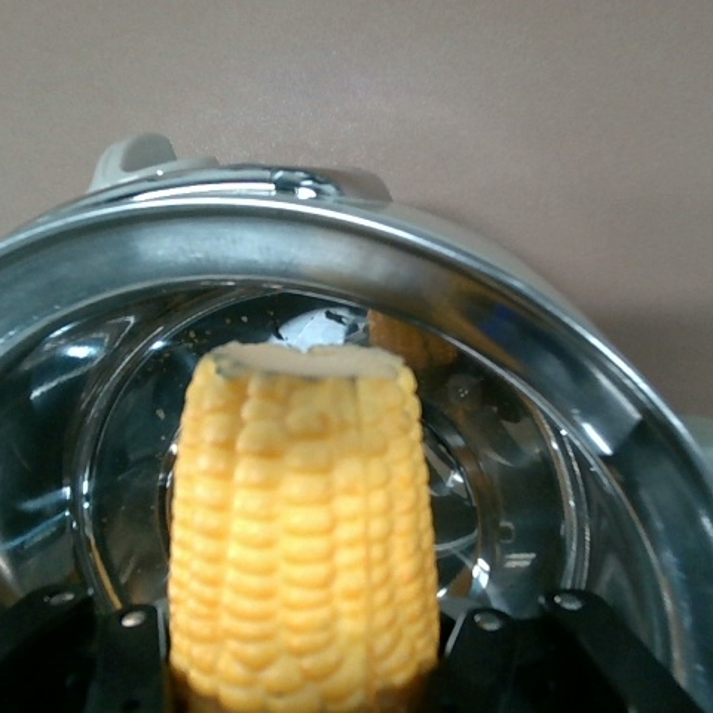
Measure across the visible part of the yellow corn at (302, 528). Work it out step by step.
Physical span ≈ 5.0 cm
Edge pixels: (171, 528), (432, 528)
Span in pixels = 432 − 171 = 261 px
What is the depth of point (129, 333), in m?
0.162
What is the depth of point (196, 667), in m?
0.100
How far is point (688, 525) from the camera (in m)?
0.125
